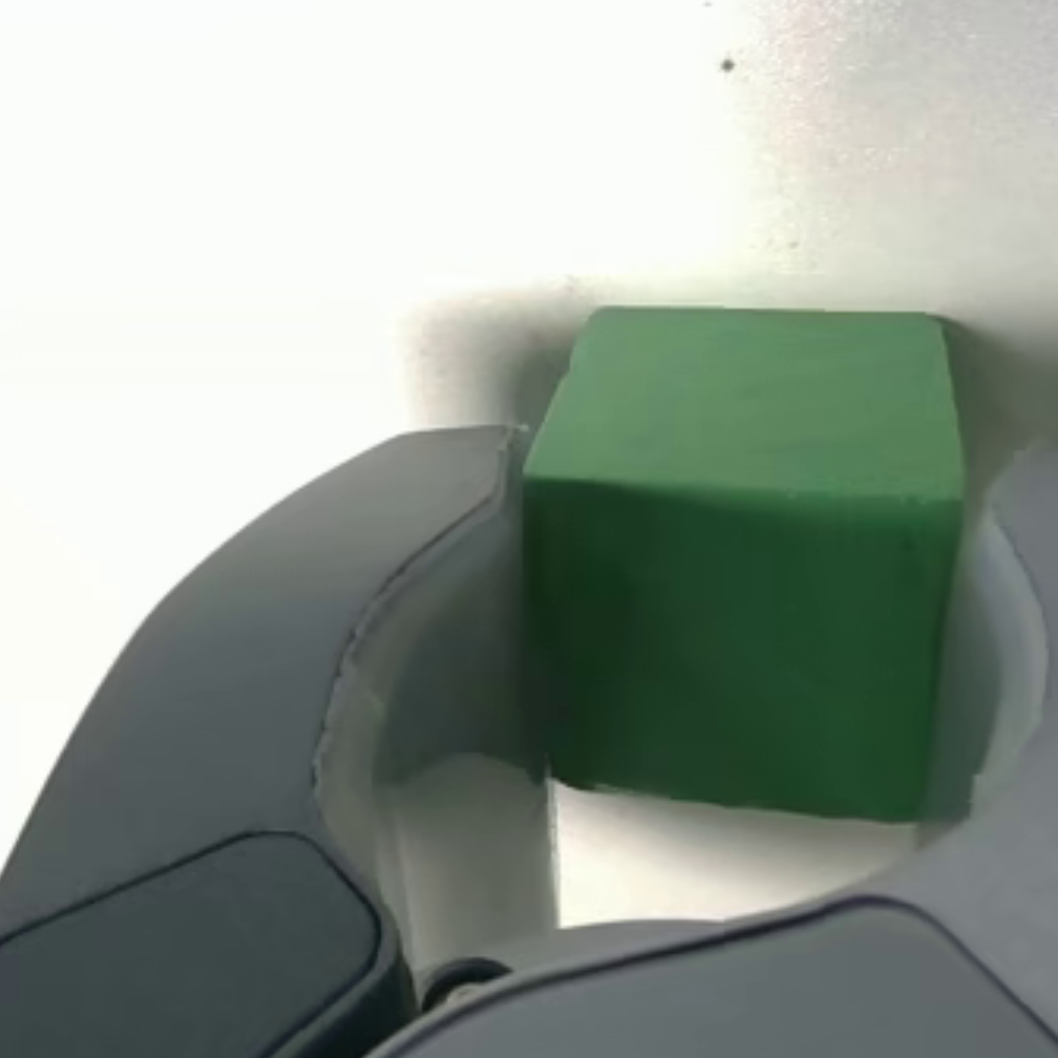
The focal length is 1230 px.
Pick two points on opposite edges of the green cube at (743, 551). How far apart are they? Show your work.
Physical size ≈ 5.2 cm
Endpoints: (737, 804), (749, 313)
Size in pixels = √((749 - 737)² + (804 - 313)²) = 491 px
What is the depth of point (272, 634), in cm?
9.0
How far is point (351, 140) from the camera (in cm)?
13.7
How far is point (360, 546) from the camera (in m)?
0.099
